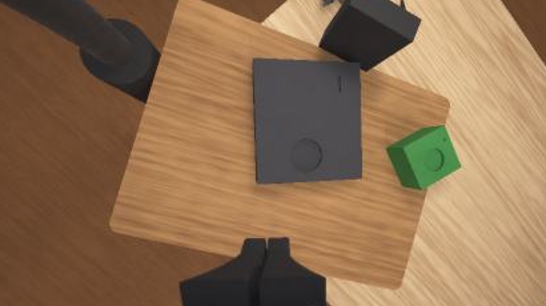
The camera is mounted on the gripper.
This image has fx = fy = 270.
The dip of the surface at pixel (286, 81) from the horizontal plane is 0 deg.
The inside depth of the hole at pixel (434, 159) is 0.6 centimeters.
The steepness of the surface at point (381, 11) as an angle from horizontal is 0 deg.
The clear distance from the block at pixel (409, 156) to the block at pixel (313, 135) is 5.9 centimeters.
